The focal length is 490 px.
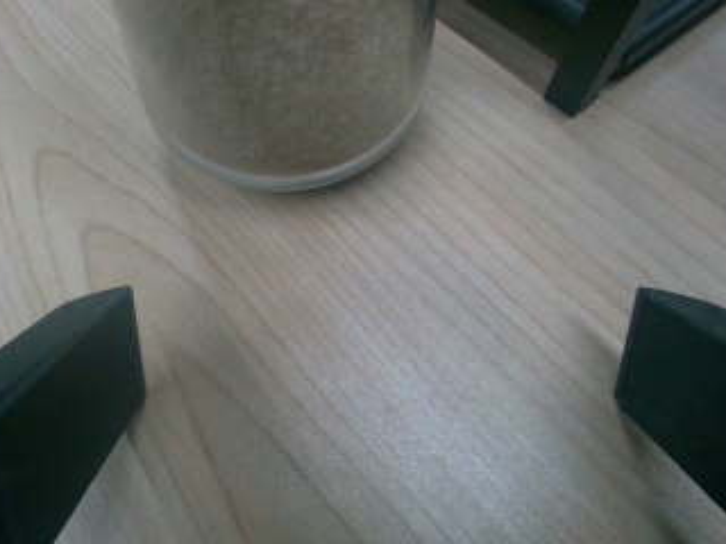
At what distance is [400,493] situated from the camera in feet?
0.198

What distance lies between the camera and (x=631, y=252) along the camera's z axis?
0.254ft

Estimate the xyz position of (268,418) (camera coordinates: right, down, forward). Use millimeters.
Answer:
(-12, 19, 64)

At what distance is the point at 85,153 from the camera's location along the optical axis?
0.266 ft

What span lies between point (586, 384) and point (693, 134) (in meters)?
0.052

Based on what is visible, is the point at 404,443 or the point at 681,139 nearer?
the point at 404,443

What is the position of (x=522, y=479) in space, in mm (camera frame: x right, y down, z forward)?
(20, 26, 62)

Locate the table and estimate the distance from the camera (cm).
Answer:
(382, 393), 6.6 cm

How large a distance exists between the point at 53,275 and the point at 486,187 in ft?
0.225

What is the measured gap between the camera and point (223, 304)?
70 mm

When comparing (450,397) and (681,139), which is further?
(681,139)

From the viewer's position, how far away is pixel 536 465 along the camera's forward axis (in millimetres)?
63

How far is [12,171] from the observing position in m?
0.079

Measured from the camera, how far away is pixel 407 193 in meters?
0.080

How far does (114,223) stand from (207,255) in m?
0.016

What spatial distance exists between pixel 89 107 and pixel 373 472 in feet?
0.256

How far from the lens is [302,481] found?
0.060 metres
